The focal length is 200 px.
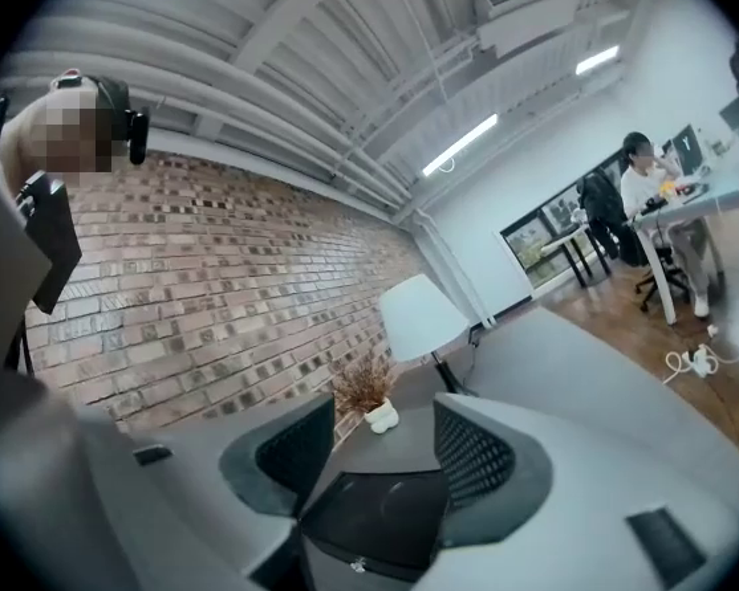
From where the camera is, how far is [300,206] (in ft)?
4.647

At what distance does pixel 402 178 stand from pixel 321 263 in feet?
7.851

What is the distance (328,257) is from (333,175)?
161.5 cm

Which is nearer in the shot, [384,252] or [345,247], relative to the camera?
[345,247]

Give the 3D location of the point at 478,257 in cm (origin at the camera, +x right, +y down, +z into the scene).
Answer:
(188.0, -66.2, 315.4)

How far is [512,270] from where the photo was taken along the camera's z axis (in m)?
2.893

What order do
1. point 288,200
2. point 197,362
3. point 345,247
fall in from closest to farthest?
point 197,362
point 288,200
point 345,247

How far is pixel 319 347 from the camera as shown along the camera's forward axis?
2.953 feet

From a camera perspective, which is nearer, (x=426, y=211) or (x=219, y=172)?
(x=219, y=172)

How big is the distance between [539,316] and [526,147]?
364.7 cm

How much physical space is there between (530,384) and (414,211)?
3298mm

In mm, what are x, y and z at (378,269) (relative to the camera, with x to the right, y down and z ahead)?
(86, -241, 1842)

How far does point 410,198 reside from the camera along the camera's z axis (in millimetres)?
3048

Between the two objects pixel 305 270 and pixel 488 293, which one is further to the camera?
pixel 488 293

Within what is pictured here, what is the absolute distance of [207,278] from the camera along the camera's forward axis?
656mm

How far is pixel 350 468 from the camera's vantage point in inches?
17.32

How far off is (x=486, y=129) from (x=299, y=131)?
6.852ft

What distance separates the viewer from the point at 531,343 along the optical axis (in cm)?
51.4

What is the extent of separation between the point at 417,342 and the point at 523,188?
372.7 centimetres

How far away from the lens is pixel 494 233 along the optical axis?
2.954 meters

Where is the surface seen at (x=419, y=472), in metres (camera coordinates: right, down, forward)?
(0.074, 0.268, 0.236)

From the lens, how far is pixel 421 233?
3.614m

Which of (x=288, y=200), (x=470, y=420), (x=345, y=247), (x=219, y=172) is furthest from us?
(x=345, y=247)
